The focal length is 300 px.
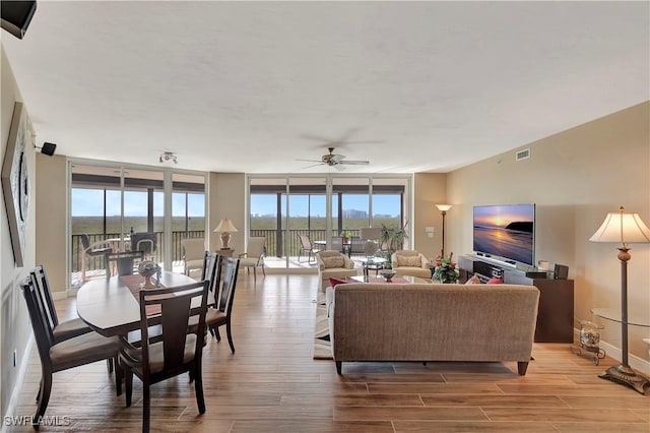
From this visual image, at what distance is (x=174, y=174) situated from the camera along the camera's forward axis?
667 cm

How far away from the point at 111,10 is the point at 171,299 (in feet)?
5.48

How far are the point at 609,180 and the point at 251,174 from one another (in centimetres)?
648

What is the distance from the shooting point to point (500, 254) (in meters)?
4.54

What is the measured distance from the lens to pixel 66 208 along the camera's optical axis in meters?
5.23

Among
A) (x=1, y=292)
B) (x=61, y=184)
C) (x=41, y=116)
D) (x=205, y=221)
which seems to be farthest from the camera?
(x=205, y=221)

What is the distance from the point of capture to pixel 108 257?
3693 mm

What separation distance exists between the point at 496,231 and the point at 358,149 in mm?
2490

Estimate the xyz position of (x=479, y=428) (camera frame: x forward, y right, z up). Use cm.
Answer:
(207, 108, -147)

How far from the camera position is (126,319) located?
2082 millimetres

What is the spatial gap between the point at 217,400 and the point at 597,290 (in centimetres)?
393

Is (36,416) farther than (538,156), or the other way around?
(538,156)

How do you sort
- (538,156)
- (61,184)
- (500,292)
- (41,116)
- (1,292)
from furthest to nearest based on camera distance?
1. (61,184)
2. (538,156)
3. (41,116)
4. (500,292)
5. (1,292)

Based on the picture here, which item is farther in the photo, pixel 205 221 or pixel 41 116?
pixel 205 221

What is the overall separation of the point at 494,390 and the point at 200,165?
6014 mm

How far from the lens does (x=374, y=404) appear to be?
2.32m

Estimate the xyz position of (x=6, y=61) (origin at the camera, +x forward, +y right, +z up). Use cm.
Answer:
(199, -212, 103)

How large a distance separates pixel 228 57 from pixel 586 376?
3993 millimetres

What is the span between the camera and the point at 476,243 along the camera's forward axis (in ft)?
17.2

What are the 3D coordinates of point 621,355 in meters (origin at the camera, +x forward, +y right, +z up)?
(2.93, 2.92, -1.37)

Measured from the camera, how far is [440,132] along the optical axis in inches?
146

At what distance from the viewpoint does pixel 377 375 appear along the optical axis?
272 cm

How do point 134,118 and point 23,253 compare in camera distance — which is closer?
point 23,253
